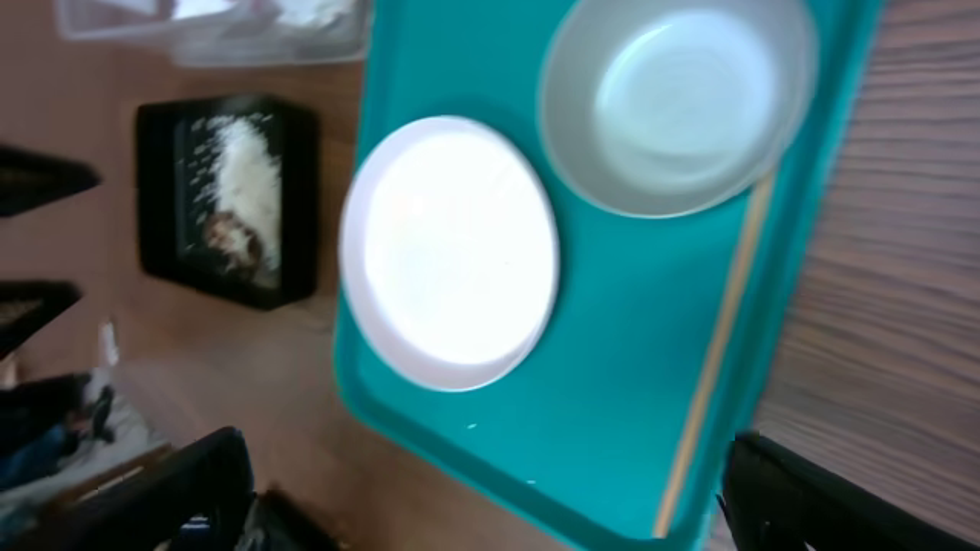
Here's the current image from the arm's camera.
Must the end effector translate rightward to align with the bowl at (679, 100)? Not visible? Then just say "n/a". yes
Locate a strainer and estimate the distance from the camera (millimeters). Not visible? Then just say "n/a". n/a
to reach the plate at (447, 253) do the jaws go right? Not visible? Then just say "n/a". no
